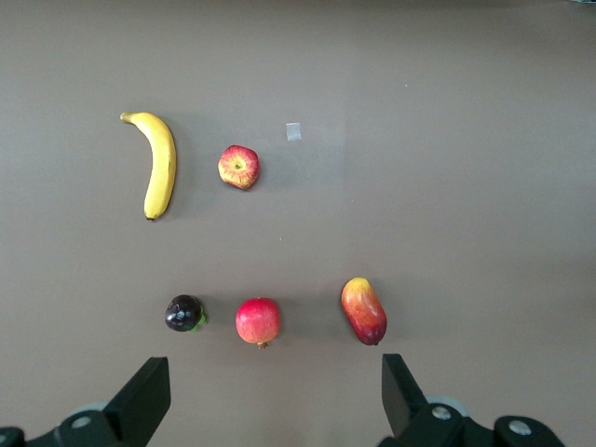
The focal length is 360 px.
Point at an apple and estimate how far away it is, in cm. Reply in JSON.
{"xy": [238, 167], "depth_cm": 58.6}
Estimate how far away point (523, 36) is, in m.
0.632
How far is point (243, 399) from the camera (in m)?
0.676
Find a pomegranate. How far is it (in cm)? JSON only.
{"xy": [257, 316], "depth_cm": 60.1}
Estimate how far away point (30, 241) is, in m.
0.647
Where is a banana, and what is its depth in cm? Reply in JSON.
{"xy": [147, 123], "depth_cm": 61.3}
